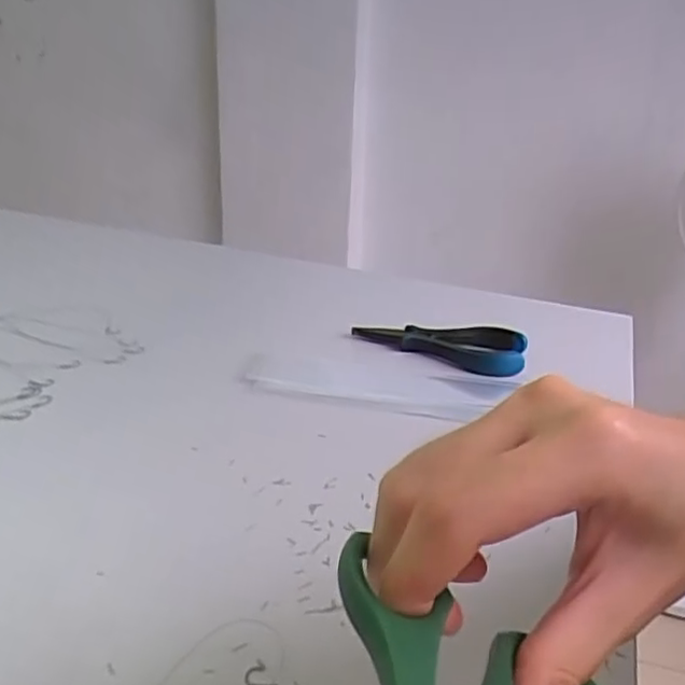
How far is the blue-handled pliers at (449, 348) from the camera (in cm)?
51.7
